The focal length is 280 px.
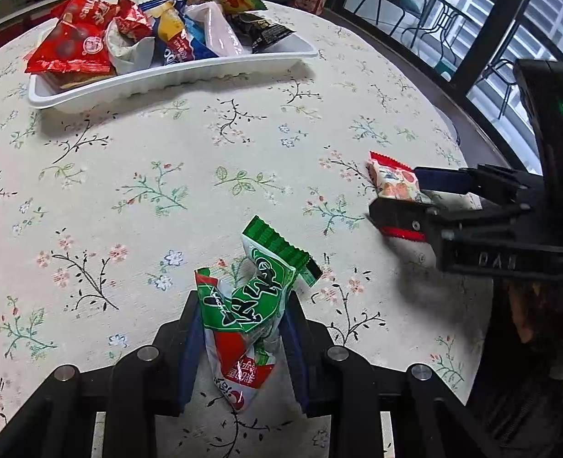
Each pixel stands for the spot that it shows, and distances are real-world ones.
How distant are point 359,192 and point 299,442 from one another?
0.165 metres

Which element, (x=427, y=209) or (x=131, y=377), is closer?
(x=131, y=377)

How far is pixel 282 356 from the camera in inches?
5.00

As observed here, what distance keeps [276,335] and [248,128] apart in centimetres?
15.5

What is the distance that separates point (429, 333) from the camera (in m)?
0.154

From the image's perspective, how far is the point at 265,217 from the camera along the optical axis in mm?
167

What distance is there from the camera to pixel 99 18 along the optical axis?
16.2cm

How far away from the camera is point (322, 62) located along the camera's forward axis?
0.305 m

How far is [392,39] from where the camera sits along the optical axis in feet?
6.129

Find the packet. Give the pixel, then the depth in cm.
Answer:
(394, 179), 20.1 cm

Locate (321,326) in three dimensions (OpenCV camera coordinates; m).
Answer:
(0.015, 0.034, 0.094)

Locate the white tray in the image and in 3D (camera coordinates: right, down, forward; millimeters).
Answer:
[178, 80], at (-83, -125, 202)

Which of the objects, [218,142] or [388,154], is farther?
[388,154]

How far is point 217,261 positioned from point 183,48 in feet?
0.583

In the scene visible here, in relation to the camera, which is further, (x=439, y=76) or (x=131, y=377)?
(x=439, y=76)

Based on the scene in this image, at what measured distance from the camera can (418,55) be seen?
1.849 meters

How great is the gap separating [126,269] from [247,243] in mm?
66

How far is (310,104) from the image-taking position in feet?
0.801

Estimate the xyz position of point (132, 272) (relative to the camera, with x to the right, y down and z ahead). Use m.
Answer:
(-0.075, 0.023, 0.128)
